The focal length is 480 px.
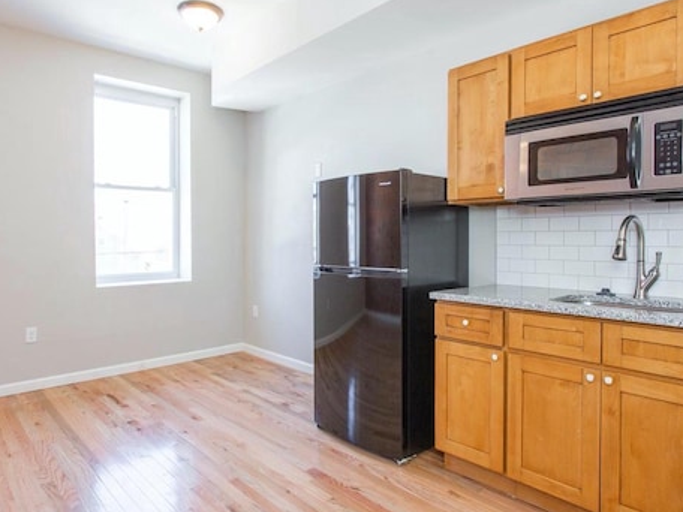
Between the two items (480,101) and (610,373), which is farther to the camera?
(480,101)

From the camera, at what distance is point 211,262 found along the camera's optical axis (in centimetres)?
483

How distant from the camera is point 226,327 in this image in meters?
4.96

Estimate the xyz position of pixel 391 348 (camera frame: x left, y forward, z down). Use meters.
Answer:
(-0.27, 2.57, 0.49)

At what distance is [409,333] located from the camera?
8.38 feet

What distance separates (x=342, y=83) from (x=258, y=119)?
4.27ft

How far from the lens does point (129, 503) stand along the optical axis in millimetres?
2200

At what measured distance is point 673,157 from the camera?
1862mm

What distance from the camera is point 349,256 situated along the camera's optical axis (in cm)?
282

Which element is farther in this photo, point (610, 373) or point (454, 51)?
point (454, 51)

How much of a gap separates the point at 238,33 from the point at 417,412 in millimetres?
3059

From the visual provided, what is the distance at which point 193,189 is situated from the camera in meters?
4.67

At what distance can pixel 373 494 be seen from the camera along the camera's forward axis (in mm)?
2275

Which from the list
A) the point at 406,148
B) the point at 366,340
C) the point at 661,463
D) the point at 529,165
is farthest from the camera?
the point at 406,148

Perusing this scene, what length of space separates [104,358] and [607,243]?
12.9 feet

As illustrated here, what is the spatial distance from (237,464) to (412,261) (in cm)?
143

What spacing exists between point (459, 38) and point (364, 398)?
7.44ft

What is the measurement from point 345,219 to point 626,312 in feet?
5.03

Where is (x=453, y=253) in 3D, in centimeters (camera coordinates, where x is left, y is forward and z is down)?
(-66, 283, -1)

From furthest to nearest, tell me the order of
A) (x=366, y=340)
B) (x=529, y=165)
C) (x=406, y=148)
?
(x=406, y=148) > (x=366, y=340) > (x=529, y=165)

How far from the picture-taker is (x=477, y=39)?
292 centimetres

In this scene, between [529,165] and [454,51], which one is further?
[454,51]

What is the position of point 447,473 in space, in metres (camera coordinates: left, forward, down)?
(-0.54, 2.47, 1.12)
